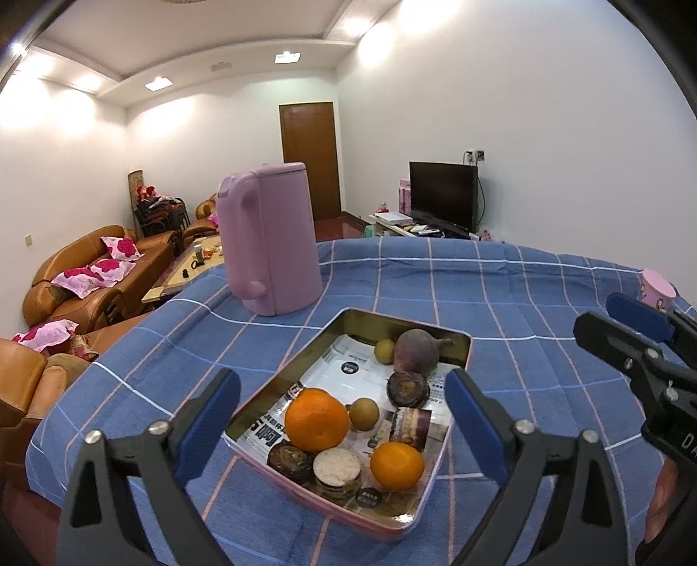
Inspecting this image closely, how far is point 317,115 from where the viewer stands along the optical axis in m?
3.600

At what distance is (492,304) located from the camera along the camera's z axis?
0.370 meters

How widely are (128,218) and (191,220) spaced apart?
1.102 m

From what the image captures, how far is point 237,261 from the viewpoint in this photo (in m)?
0.301

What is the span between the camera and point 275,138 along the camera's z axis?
3.575m

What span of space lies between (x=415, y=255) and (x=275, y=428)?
1.178ft

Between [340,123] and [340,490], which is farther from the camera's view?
[340,123]

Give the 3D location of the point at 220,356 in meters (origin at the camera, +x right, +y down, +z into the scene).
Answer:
(-0.153, 0.074, 0.308)

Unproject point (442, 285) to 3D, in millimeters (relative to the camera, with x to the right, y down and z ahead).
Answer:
(168, -19, 417)

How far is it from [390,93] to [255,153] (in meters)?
2.354

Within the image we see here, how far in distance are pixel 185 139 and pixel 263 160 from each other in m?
1.365

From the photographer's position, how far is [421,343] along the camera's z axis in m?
0.241

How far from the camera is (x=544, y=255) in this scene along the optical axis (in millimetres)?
394

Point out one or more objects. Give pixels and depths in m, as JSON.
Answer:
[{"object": "tin", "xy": [460, 338], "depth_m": 0.250}, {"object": "dark purple fruit", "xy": [417, 353], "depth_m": 0.238}, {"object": "television", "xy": [442, 194], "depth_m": 1.715}, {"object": "small brown fruit", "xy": [364, 414], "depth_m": 0.208}, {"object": "blue checked worktop", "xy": [501, 296], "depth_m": 0.381}]

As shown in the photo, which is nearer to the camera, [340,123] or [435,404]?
[435,404]

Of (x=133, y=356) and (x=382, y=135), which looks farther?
(x=382, y=135)

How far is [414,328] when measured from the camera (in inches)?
10.31

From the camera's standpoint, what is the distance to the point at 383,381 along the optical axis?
0.263 m
